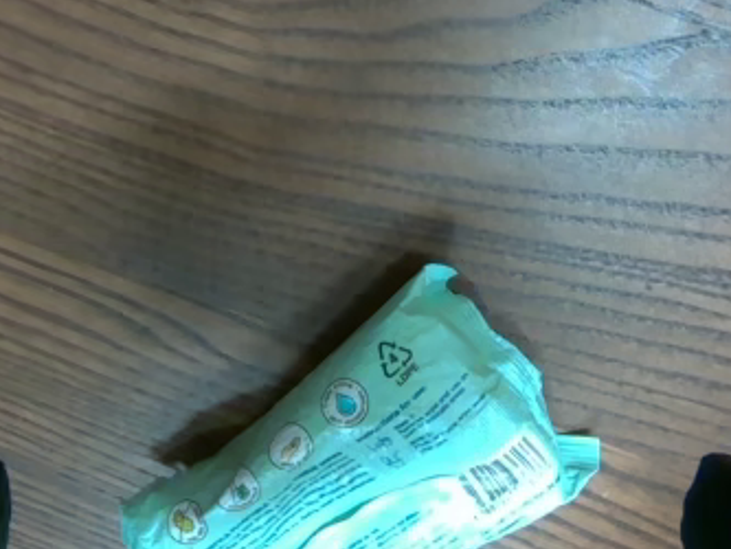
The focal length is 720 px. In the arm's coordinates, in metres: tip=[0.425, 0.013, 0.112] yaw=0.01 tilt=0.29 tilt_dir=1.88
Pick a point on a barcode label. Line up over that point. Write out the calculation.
Barcode label: at (516, 475)
Where the gripper would land: (371, 277)
Gap right in the picture ≈ 0.042 m
Gap up in the picture ≈ -0.050 m
Picture right, in the arm's axes = (cos(yaw), sin(yaw)) = (cos(0.01), sin(0.01)) = (1.000, 0.010)
Picture up, in the arm's axes = (-sin(yaw), cos(yaw)) = (-0.010, 1.000)
Move = gap right * picture right + gap up * picture up = 0.042 * (1.000, 0.010) + (-0.050) * (-0.010, 1.000) = (0.043, -0.050) m
Goal = tip + move = (0.425, 0.013) + (0.043, -0.050) = (0.468, -0.037) m
Distance to move = sqrt(0.043^2 + (-0.050)^2) = 0.066 m
Lined up before moving (within 0.02 m)? 0.066 >= 0.02, so no
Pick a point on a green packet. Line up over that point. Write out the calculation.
Green packet: at (405, 460)
Where the gripper would land: (371, 277)
Gap right in the picture ≈ 0.012 m
Gap up in the picture ≈ -0.045 m
Picture right, in the arm's axes = (cos(yaw), sin(yaw)) = (cos(0.01), sin(0.01)) = (1.000, 0.010)
Picture up, in the arm's axes = (-sin(yaw), cos(yaw)) = (-0.010, 1.000)
Move = gap right * picture right + gap up * picture up = 0.012 * (1.000, 0.010) + (-0.045) * (-0.010, 1.000) = (0.012, -0.045) m
Goal = tip + move = (0.425, 0.013) + (0.012, -0.045) = (0.437, -0.032) m
Distance to move = sqrt(0.012^2 + (-0.045)^2) = 0.047 m
Lined up before moving (within 0.02 m)? 0.047 >= 0.02, so no
